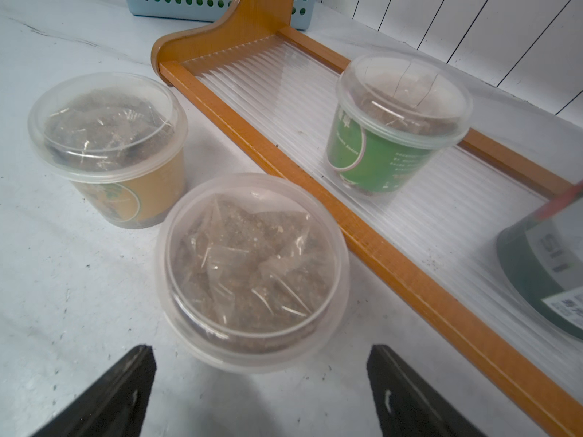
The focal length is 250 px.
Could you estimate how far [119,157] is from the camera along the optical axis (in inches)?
4.54

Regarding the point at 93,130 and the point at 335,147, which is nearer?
the point at 93,130

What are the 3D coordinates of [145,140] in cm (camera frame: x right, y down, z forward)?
(-7.6, -3.8, 11.9)

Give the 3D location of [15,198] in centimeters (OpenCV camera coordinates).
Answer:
(-19.7, -1.3, 15.2)

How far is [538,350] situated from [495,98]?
1.032 ft

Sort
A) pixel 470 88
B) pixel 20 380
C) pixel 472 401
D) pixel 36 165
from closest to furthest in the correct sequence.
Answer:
pixel 20 380 → pixel 472 401 → pixel 36 165 → pixel 470 88

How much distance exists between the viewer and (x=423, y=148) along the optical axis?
0.492ft

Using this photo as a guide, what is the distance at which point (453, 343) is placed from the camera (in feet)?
0.497

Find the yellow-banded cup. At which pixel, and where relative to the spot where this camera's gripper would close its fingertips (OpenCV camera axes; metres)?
(106, 151), offset (-0.082, -0.082, 0.017)

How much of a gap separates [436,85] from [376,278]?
0.122 meters

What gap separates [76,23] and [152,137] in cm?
36.4

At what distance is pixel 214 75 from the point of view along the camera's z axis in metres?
0.275

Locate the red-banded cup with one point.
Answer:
(250, 272)

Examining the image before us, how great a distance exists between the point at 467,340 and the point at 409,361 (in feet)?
0.106

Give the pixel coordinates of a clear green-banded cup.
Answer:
[398,125]

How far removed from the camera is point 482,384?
14.9 cm

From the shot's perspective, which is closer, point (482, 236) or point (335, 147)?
point (335, 147)

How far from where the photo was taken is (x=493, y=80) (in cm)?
40.9

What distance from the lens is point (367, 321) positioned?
0.156 m

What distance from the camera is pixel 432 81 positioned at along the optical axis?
0.170 meters
